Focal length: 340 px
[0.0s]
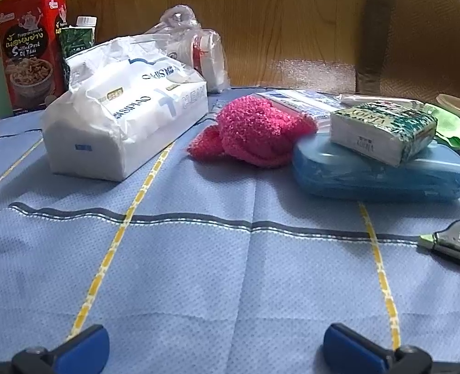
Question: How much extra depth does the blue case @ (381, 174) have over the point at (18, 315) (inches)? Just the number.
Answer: 2.6

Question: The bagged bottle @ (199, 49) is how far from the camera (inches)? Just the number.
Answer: 16.8

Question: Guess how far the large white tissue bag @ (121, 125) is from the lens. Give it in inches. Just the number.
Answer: 9.2

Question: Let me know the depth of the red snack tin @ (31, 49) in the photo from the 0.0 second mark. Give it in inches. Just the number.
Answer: 15.4

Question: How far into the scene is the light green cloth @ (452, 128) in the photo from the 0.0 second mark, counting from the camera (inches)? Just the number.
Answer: 10.3

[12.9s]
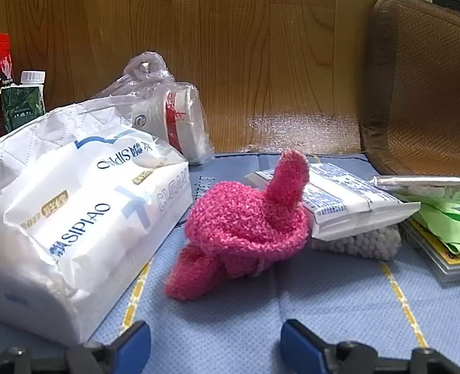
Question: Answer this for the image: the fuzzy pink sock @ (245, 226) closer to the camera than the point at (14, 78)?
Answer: yes

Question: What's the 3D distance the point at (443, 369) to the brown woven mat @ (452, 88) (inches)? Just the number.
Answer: 18.5

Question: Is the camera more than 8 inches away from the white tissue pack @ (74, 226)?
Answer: no

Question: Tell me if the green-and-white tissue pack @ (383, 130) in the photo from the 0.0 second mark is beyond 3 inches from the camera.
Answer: yes

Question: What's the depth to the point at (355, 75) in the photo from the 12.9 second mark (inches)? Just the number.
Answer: 17.2

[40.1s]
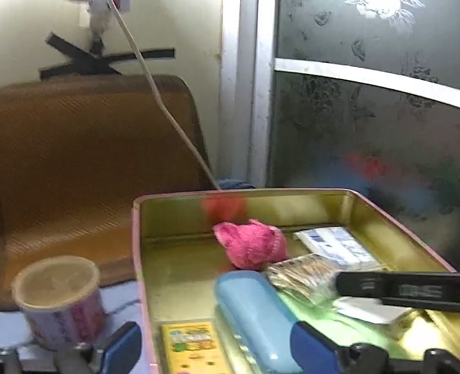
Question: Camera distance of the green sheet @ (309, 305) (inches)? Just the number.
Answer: 11.8

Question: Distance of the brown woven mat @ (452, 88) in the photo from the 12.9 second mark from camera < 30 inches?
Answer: yes

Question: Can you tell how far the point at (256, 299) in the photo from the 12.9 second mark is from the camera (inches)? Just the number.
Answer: 6.8

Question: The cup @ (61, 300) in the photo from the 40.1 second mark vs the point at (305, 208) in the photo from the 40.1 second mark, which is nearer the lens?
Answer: cup @ (61, 300) in the photo from the 40.1 second mark

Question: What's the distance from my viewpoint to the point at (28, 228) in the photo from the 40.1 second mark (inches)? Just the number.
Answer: 16.8

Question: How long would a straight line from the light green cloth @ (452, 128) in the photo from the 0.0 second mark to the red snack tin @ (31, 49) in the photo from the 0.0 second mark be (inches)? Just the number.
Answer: 19.9

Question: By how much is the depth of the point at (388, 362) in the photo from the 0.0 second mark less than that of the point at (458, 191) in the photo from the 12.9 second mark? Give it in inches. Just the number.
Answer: 4.6

